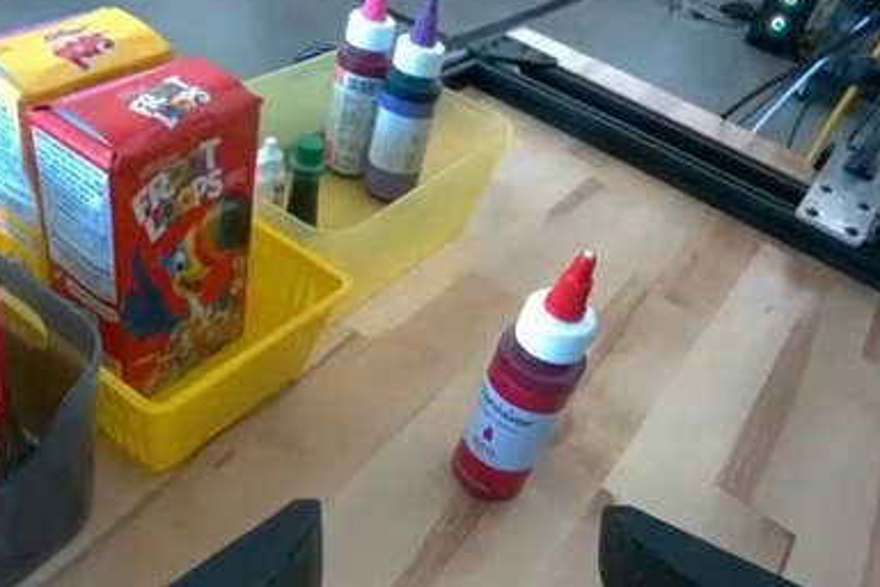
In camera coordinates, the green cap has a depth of 14.8 inches.
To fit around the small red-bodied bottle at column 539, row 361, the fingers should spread 1.3 inches.
